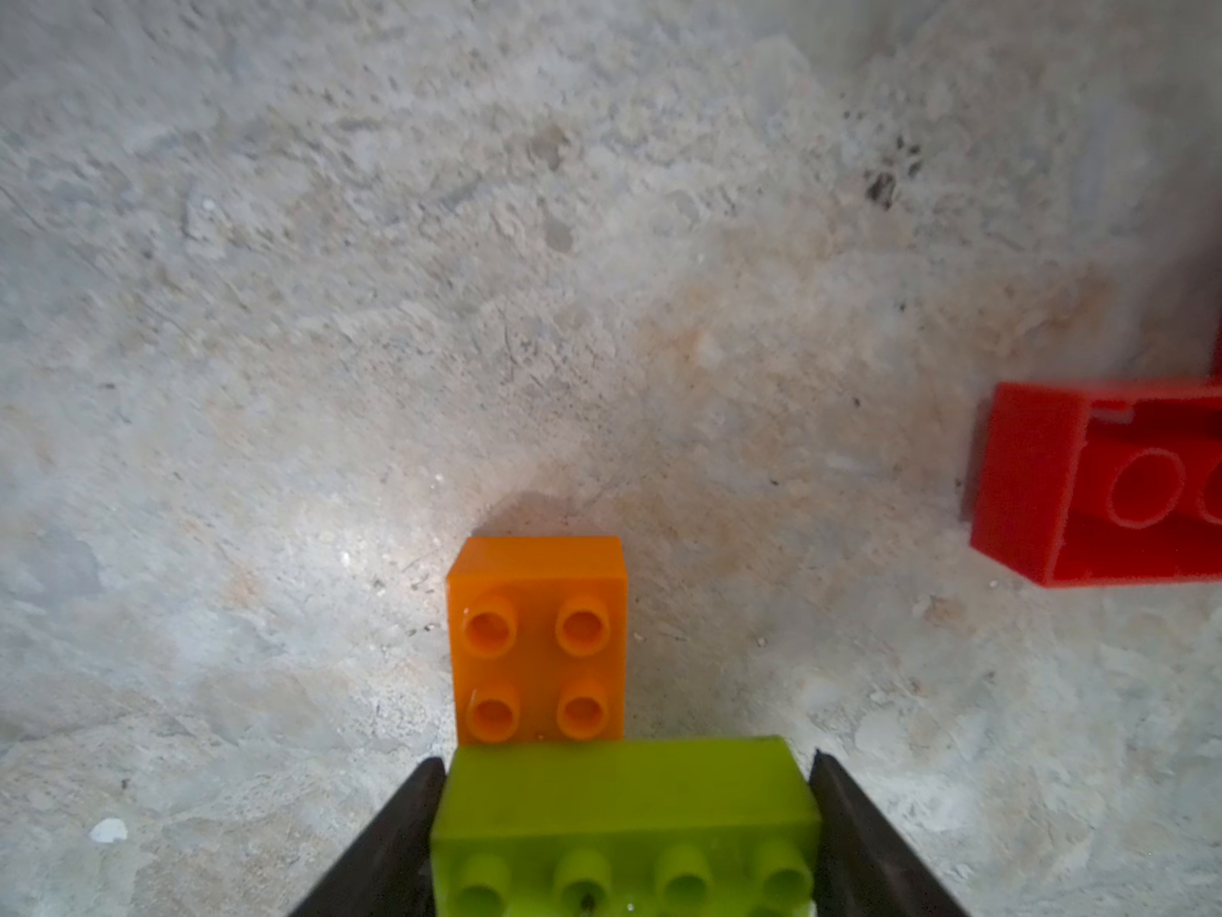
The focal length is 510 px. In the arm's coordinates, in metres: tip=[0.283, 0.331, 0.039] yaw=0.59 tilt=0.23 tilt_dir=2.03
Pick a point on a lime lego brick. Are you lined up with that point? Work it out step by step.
Lime lego brick: at (621, 827)
Going straight down, the gripper lands at: (622, 778)
Gap right in the picture ≈ -0.001 m
Gap up in the picture ≈ 0.008 m (measured in the arm's xy plane; from this camera angle, the point appears below the landing spot)
Picture right, in the arm's axes = (cos(yaw), sin(yaw)) = (cos(0.59), sin(0.59)) = (0.831, 0.556)
Picture up, in the arm's axes = (-sin(yaw), cos(yaw)) = (-0.556, 0.831)
Move = gap right · picture right + gap up · picture up = -0.001 · (0.831, 0.556) + 0.008 · (-0.556, 0.831) = (-0.005, 0.006) m
Goal = tip + move = (0.283, 0.331) + (-0.005, 0.006) = (0.278, 0.337) m
Distance to move = √((-0.005)² + 0.006²) = 0.008 m
Lined up (within 0.02 m)? 0.008 < 0.02, so yes
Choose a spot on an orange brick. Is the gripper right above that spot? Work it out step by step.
Orange brick: at (538, 636)
Going straight down, the gripper lands at: (622, 778)
Gap right in the picture ≈ -0.015 m
Gap up in the picture ≈ 0.027 m
Picture right, in the arm's axes = (cos(yaw), sin(yaw)) = (cos(0.59), sin(0.59)) = (0.831, 0.556)
Picture up, in the arm's axes = (-sin(yaw), cos(yaw)) = (-0.556, 0.831)
Move = gap right · picture right + gap up · picture up = -0.015 · (0.831, 0.556) + 0.027 · (-0.556, 0.831) = (-0.027, 0.014) m
Goal = tip + move = (0.283, 0.331) + (-0.027, 0.014) = (0.256, 0.345) m
Distance to move = √((-0.027)² + 0.014²) = 0.030 m
Lined up (within 0.02 m)? 0.030 ≥ 0.02, so no
